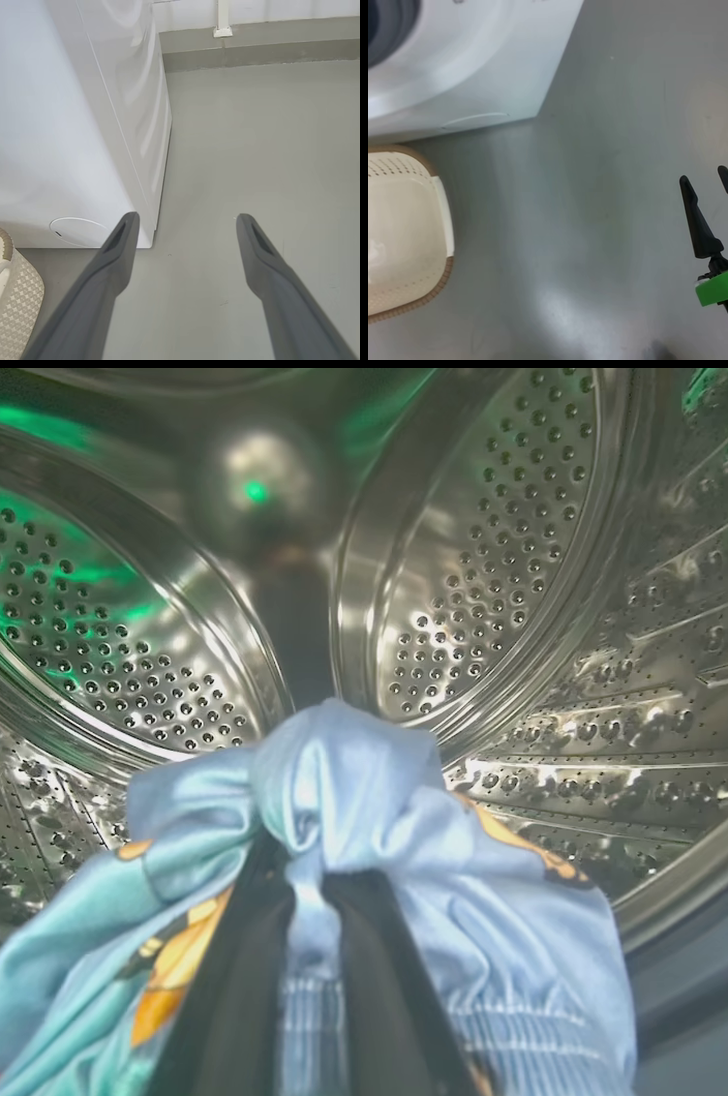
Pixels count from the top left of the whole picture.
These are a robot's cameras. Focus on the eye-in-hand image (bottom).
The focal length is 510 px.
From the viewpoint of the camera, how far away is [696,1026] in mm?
140

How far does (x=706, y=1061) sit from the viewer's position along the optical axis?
132 millimetres

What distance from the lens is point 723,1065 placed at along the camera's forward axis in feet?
0.421

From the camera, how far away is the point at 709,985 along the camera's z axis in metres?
0.142
